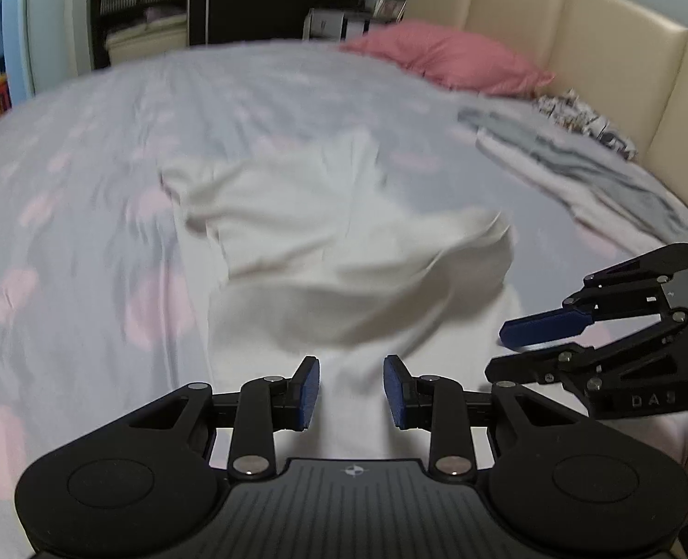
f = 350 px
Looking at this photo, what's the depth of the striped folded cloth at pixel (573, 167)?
Around 46.0 centimetres.

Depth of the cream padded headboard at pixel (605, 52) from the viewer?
Around 69.0 centimetres.

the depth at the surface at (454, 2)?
Around 114.2 centimetres.

